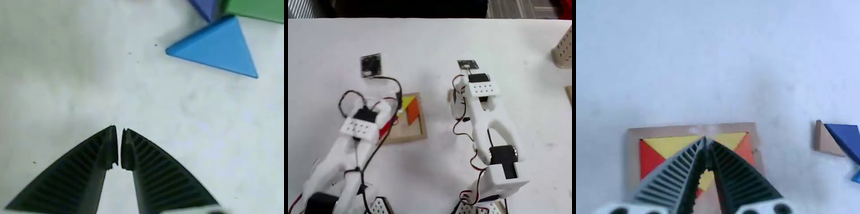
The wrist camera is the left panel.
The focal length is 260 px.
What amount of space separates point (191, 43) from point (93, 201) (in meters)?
0.08

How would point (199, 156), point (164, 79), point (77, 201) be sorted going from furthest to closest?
point (199, 156), point (164, 79), point (77, 201)

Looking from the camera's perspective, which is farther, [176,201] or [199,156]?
[199,156]

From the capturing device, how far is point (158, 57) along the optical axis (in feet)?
0.45

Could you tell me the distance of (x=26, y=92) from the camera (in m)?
0.15

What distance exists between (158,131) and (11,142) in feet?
0.30

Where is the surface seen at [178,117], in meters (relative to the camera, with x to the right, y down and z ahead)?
(0.021, 0.006, 0.155)

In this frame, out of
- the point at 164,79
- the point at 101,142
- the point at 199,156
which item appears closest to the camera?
the point at 101,142

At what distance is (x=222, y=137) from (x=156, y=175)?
7.5 cm

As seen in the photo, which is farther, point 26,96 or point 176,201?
point 26,96

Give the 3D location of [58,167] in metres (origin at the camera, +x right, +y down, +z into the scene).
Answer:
(-0.032, 0.023, 0.100)

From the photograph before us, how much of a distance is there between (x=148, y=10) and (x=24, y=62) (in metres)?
0.07

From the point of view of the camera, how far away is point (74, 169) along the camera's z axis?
10.0 centimetres

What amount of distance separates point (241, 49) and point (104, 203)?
5.33 inches

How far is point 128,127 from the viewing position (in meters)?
0.16

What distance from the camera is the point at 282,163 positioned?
0.561 feet

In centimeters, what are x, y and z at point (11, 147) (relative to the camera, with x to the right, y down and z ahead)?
(-8.2, 2.6, 16.5)

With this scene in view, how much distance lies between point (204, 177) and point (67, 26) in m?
0.12

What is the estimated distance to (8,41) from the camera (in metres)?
0.13

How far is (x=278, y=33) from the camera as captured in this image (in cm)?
13.1

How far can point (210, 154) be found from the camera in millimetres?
168

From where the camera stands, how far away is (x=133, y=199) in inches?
7.39

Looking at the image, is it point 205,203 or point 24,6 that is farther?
point 24,6
